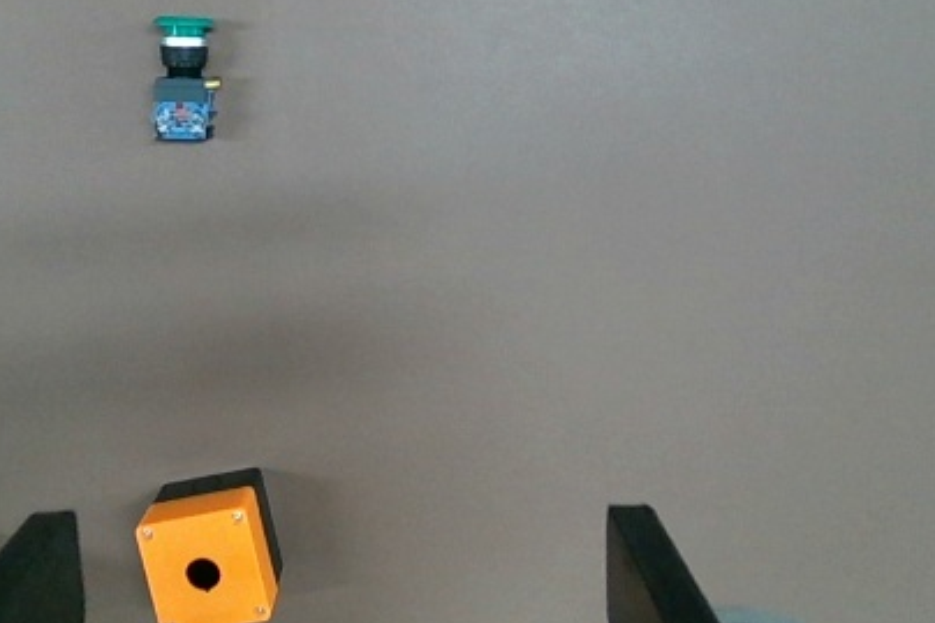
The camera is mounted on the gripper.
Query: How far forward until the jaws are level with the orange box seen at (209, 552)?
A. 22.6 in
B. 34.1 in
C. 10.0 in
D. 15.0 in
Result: D
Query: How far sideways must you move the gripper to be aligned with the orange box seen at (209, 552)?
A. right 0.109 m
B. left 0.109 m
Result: B
